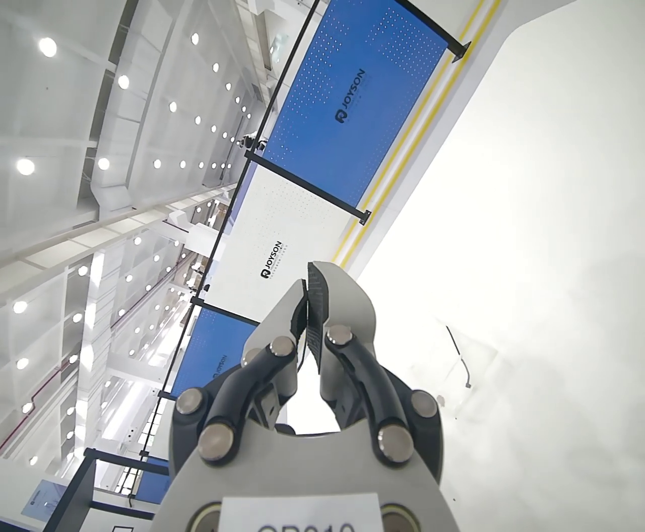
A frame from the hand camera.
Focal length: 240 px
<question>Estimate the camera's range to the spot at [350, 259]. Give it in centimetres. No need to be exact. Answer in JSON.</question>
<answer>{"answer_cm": 205}</answer>
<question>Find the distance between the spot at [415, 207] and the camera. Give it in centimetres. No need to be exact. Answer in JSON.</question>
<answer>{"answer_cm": 50}</answer>
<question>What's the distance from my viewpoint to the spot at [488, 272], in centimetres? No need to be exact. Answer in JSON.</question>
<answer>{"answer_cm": 30}</answer>
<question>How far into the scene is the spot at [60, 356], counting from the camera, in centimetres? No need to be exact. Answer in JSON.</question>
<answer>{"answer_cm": 404}</answer>
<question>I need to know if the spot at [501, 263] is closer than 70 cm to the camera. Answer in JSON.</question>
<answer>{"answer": true}</answer>
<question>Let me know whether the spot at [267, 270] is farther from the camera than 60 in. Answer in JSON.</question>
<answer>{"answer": true}</answer>
